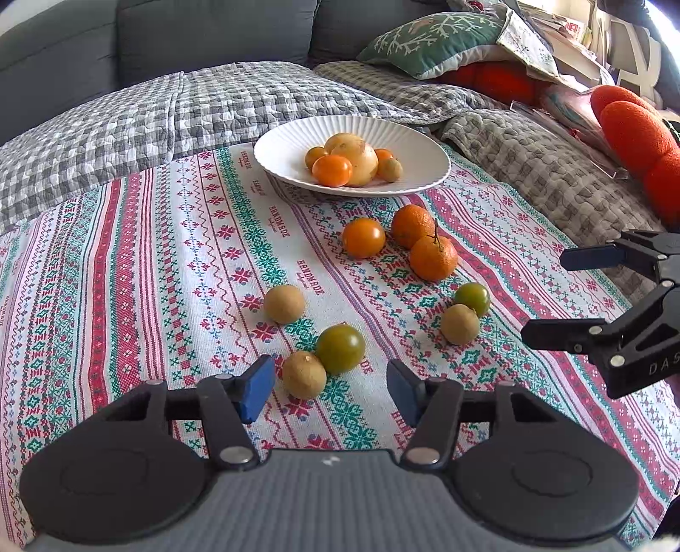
the spot at (510, 447) z distance from camera: 57 millimetres.
camera range to the spot at (528, 254): 270 millimetres.
the spot at (525, 318) observed depth: 222 millimetres.
depth excess of the spot at (466, 43) over the spot at (385, 342): 233 millimetres.
camera proximity the spot at (534, 171) vs the spot at (565, 259): The spot at (565, 259).
real distance the spot at (385, 342) to the spot at (528, 254): 188 millimetres.
